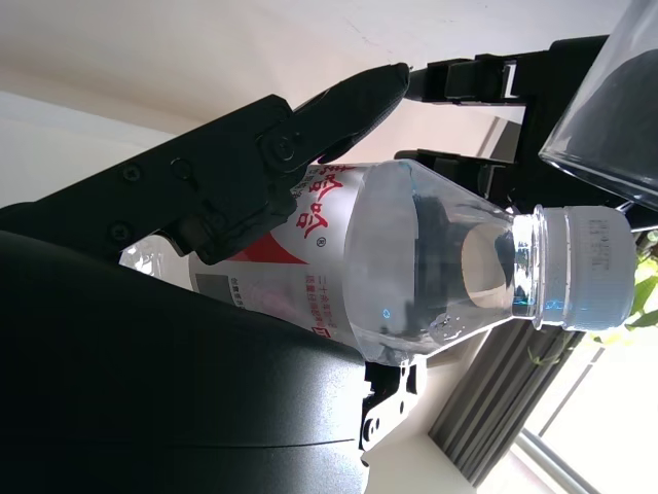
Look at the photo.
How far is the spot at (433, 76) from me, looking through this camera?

10.5in

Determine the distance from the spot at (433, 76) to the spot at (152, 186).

9.3in

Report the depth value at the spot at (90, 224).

2.8in

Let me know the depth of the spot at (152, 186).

3.0in

